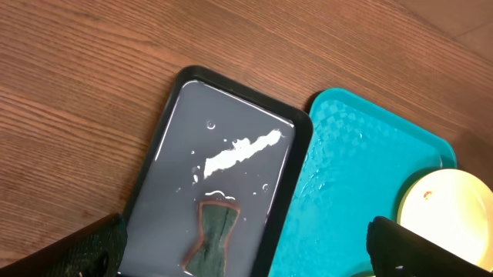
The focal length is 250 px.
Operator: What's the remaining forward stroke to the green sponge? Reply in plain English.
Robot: About 13.9 centimetres, forward only.
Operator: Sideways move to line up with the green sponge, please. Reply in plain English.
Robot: Maybe 5.3 centimetres left.
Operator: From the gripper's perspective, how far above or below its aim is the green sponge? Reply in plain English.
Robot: Go 20.0 centimetres down.
